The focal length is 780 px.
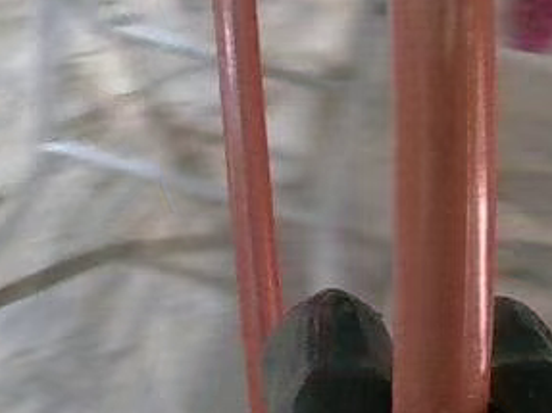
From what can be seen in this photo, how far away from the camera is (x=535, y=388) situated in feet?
0.219

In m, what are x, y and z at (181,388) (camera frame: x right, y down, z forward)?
(-0.104, 0.203, 0.859)

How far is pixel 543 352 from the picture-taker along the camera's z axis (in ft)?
0.236

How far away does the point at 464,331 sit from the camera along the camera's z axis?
0.062 m

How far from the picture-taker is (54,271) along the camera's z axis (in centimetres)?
94.5

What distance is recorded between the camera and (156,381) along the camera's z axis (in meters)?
0.863

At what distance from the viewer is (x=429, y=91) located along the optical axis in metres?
0.063

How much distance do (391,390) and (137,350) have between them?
0.847m

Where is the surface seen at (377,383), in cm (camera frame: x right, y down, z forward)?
(0.9, 1.6, 6.9)

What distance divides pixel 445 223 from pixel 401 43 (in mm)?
15

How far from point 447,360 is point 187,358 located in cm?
84.3

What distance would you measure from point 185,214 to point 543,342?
947mm

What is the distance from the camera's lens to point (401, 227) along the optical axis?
0.064 m

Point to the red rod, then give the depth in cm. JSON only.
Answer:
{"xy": [439, 133], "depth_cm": 6.3}

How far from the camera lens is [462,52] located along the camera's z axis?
2.49 inches
